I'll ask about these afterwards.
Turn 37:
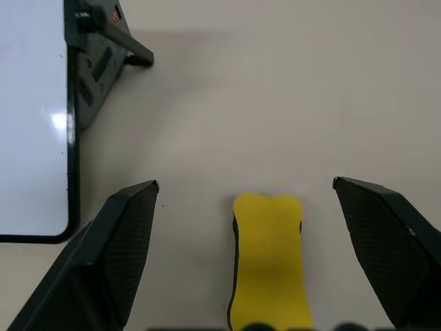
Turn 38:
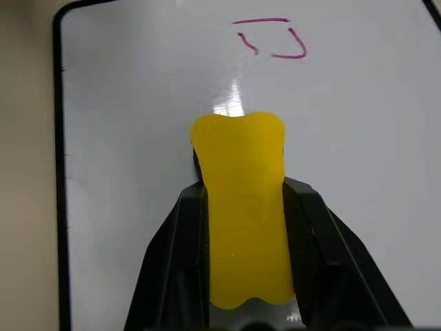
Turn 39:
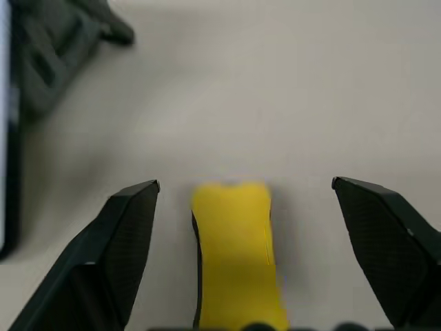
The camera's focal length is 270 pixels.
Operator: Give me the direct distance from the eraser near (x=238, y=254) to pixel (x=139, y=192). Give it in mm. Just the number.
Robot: 46
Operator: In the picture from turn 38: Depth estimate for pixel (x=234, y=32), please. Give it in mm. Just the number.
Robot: 151
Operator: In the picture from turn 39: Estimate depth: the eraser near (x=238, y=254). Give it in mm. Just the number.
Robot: 104
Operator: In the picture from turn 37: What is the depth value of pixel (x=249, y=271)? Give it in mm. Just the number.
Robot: 137
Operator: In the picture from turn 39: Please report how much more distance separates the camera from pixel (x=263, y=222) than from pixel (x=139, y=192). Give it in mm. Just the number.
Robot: 28
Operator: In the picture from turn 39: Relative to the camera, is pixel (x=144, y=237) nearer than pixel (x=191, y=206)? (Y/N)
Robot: Y
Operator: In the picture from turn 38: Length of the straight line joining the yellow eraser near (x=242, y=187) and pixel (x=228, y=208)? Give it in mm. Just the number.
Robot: 9
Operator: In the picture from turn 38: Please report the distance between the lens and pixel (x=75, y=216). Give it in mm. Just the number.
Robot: 119
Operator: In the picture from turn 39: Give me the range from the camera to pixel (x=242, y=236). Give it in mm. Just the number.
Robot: 107
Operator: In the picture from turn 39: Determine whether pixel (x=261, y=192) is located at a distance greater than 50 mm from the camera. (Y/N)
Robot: Y
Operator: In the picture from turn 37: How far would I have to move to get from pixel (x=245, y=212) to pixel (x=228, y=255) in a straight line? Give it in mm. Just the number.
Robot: 29
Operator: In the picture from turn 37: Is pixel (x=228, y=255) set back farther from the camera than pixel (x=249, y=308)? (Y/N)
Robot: Y
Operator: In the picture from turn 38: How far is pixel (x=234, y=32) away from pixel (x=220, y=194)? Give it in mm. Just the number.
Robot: 103
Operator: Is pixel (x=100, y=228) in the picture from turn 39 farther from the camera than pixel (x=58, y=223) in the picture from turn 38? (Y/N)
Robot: N
